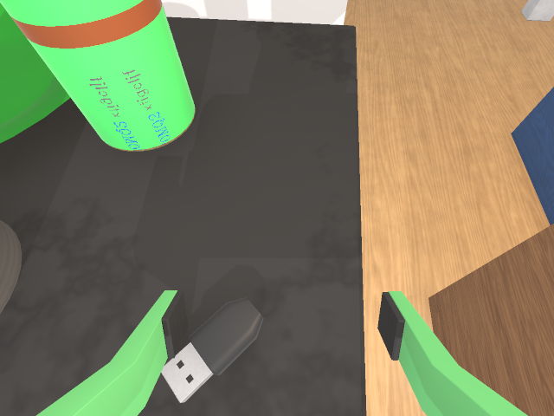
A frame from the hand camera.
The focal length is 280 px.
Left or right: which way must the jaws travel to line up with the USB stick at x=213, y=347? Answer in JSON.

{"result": "left"}

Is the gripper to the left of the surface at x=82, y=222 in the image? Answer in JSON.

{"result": false}

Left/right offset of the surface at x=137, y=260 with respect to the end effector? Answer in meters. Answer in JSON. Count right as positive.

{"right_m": -0.060}

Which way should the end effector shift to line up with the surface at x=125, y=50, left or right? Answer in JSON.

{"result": "left"}

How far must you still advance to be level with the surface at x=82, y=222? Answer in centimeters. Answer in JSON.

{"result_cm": 3.4}

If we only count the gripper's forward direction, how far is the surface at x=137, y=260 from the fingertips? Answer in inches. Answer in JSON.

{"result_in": 0.8}

